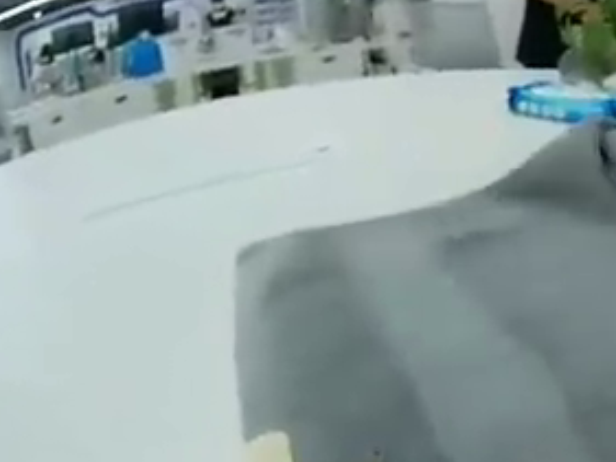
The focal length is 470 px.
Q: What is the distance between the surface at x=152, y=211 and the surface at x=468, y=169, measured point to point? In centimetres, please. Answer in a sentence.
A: As the crow flies, the surface at x=152, y=211 to the surface at x=468, y=169 is 25.9 centimeters.
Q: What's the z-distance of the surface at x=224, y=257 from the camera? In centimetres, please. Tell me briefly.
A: The camera depth at the surface at x=224, y=257 is 27.1 centimeters.
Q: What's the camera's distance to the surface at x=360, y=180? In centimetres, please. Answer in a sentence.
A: From the lens, the surface at x=360, y=180 is about 36.1 centimeters away.
